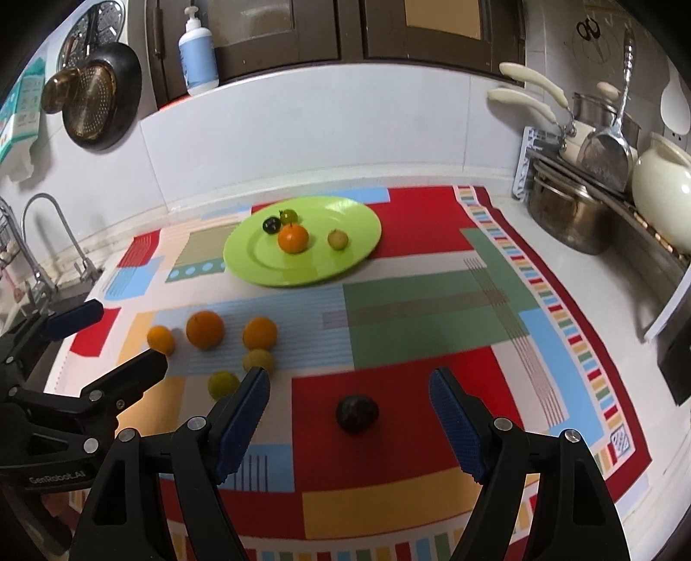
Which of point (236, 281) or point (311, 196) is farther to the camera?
point (311, 196)

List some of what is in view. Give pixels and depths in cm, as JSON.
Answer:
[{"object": "dark round fruit", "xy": [357, 413], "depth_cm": 17.1}, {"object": "green plate", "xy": [367, 233], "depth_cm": 33.8}, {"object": "patchwork cloth", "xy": [406, 215], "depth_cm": 39.4}]

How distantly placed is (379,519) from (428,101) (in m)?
0.530

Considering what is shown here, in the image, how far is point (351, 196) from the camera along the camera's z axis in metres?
0.427

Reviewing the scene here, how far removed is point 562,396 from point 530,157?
0.430 metres

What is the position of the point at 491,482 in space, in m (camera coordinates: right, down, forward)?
(0.036, 0.047, 0.048)

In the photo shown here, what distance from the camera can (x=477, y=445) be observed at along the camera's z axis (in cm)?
6.4

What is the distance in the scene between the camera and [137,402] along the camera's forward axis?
19.2 cm

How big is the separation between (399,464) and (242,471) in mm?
117

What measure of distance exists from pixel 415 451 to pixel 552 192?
43.0 cm

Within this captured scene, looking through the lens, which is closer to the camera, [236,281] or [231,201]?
[236,281]

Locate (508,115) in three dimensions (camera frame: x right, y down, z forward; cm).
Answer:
(29.9, -34.2, 34.7)

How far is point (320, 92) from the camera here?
0.320m

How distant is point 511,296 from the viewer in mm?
268

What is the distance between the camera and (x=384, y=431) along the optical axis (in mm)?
180

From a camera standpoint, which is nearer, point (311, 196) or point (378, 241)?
point (378, 241)

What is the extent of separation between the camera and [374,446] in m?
0.172

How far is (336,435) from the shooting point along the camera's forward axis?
0.592ft
